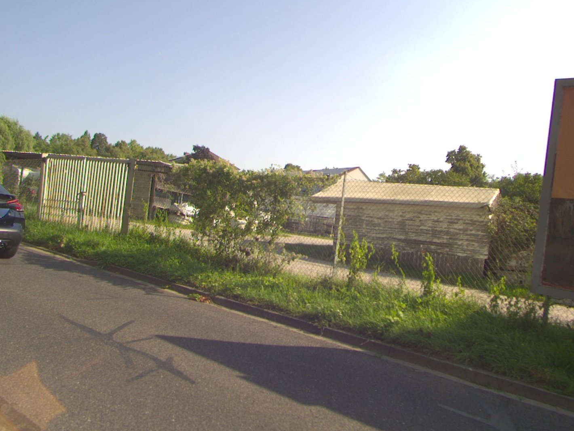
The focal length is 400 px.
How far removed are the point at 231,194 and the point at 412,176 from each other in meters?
52.4

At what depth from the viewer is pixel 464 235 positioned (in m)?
11.7

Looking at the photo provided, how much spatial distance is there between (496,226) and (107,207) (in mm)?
11000

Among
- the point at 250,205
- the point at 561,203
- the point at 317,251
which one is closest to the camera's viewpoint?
the point at 561,203

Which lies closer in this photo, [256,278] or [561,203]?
[561,203]

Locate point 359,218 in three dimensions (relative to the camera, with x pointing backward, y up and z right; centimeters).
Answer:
(-1355, -9, 249)

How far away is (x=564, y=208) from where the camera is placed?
492 centimetres

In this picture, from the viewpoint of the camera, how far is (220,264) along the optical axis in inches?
316

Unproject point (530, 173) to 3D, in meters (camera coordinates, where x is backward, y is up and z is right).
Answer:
(-15.17, 1.61, 9.70)

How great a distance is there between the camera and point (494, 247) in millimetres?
11555

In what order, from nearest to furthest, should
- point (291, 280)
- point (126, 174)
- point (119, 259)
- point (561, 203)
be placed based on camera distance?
point (561, 203) < point (291, 280) < point (119, 259) < point (126, 174)

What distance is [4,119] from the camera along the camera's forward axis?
64.1m

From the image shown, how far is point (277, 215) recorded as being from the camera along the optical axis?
24.8ft

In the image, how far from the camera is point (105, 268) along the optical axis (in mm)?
8221

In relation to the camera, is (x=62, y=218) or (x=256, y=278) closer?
(x=256, y=278)

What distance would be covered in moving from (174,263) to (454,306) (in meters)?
5.17

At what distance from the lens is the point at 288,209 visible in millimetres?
7342

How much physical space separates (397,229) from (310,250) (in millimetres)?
3365

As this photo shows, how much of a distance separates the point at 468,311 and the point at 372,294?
139 cm

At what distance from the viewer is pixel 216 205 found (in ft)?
27.5

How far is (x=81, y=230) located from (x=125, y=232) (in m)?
1.87

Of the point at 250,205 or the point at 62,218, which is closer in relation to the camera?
the point at 250,205

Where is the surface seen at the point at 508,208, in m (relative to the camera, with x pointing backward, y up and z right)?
(-12.75, 0.22, 7.37)
